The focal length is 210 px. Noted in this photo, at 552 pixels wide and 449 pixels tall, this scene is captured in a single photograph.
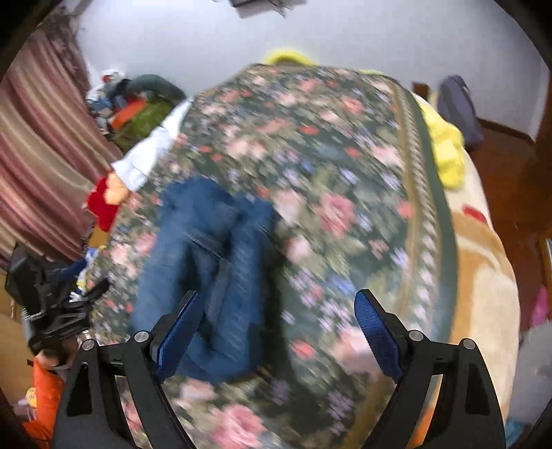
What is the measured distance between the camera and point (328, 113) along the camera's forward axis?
360 millimetres

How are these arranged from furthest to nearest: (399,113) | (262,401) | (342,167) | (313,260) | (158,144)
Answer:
(158,144) → (399,113) → (342,167) → (313,260) → (262,401)

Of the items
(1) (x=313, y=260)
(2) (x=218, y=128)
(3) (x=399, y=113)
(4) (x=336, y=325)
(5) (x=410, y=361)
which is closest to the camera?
(5) (x=410, y=361)

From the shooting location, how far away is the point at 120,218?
456 mm

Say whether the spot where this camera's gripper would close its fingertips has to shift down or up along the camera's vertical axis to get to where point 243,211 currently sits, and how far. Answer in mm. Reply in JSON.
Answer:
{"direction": "up", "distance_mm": 59}

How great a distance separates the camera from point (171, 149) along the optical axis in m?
0.56

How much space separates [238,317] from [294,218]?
15.2 centimetres

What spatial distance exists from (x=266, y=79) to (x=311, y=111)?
0.31 metres

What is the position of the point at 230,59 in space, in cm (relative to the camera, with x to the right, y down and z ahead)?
(-32.6, -118.1, 106.9)

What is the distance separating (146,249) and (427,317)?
1.695 feet

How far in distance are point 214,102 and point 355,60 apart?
1.00m

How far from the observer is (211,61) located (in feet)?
3.54

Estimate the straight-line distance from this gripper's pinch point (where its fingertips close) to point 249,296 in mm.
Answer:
66

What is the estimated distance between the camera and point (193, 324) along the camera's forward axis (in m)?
0.09

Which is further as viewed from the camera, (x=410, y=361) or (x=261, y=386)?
(x=261, y=386)

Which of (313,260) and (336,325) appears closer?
(336,325)

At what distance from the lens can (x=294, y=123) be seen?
35.2 cm

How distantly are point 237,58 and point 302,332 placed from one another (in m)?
1.57

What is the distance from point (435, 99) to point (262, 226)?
57.88 inches

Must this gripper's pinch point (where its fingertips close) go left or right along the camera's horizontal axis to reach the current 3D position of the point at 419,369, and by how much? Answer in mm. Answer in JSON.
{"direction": "right", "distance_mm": 47}

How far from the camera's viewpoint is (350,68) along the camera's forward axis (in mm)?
988

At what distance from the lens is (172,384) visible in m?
0.18

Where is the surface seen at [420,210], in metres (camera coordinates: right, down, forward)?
(0.167, -0.026, 0.207)

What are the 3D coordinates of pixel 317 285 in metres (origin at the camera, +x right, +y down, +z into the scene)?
(0.044, 0.058, 0.226)

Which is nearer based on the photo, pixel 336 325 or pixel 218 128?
pixel 336 325

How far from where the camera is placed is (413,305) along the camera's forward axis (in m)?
0.17

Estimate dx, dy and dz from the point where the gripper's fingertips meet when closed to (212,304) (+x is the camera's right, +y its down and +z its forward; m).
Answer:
(-0.064, 0.032, 0.060)
